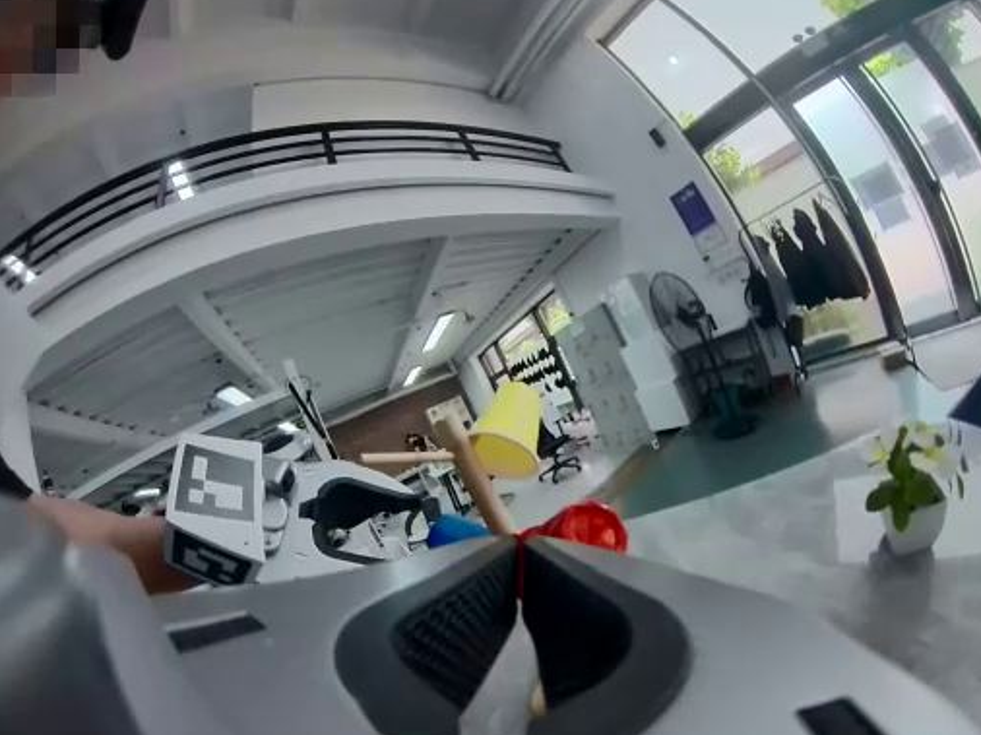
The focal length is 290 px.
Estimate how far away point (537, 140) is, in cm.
287.5
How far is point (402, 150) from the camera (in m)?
1.914
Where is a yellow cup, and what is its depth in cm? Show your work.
Position in the image: (505, 437)
Opposite edges: (472, 428), (538, 431)
Size in the image = sqrt((538 - 472)^2 + (431 - 428)^2) = 66 px
Physical size: about 5.6 cm
Depth = focal length * physical size / size in the image = 290 * 5.6 / 66 = 24.6 cm
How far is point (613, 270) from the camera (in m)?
3.284
